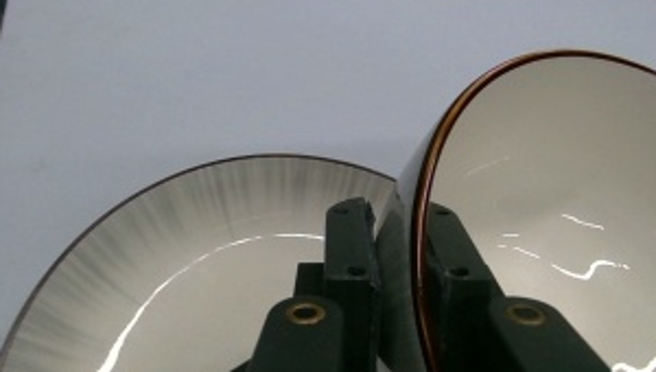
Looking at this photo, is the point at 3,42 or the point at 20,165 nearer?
the point at 20,165

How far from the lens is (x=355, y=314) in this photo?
0.250ft

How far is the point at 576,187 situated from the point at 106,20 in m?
0.273

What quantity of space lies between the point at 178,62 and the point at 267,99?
0.185 feet

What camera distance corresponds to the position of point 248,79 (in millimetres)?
278

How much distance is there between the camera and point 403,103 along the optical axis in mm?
290

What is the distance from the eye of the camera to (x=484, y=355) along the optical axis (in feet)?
0.226

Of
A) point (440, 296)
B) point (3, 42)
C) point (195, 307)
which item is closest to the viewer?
point (440, 296)

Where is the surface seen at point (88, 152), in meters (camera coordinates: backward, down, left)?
(-0.225, -0.016, 0.112)

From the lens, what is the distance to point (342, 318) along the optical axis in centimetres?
6.8

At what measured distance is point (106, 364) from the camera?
16.1 cm

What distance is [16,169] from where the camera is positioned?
8.38 inches

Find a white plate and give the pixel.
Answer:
(171,268)

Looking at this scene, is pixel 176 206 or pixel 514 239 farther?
pixel 176 206

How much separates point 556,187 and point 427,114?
16.1 cm

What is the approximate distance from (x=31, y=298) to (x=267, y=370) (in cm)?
12.2

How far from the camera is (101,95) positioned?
25.0 cm

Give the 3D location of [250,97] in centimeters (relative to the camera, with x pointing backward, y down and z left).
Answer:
(-26.9, -4.9, 4.3)
